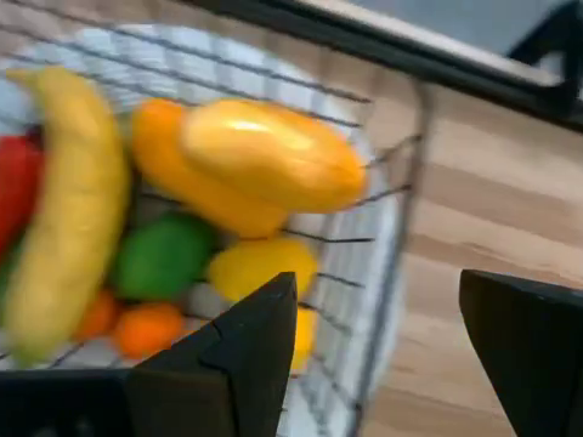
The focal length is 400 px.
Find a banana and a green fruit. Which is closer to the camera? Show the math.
Banana: at (73, 234), depth ≈ 21.6 cm
Green fruit: at (164, 253), depth ≈ 24.4 cm
Depths: 21.6 < 24.4
Closer: banana
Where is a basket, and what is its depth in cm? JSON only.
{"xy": [197, 58], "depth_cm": 30.6}
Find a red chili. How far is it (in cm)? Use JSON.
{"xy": [16, 157], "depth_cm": 22.3}
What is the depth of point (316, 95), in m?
0.313
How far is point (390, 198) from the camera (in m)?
0.313
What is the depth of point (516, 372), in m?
0.080
